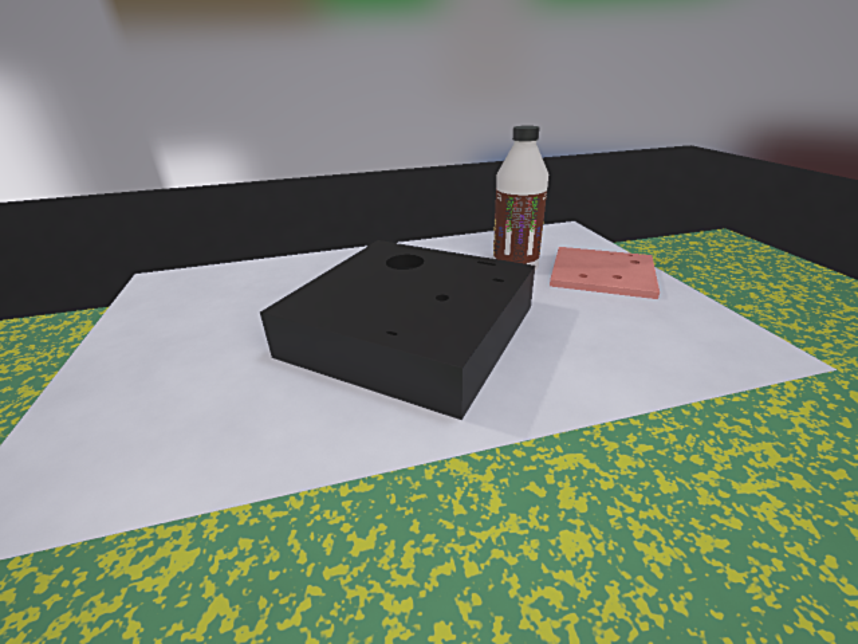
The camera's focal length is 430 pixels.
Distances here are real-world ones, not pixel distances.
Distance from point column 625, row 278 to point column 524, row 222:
13.9 centimeters
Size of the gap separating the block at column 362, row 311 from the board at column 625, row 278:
6.0 centimeters
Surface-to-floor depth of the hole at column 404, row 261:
1.5 centimeters
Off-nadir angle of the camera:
59°
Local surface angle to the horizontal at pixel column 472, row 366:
89°
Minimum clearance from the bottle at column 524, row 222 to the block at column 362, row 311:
7.5 centimeters
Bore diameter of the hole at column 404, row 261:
4.2 centimeters
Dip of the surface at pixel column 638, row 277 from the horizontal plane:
0°
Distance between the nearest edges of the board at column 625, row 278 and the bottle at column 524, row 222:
2.0 centimeters
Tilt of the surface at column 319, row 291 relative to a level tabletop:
0°
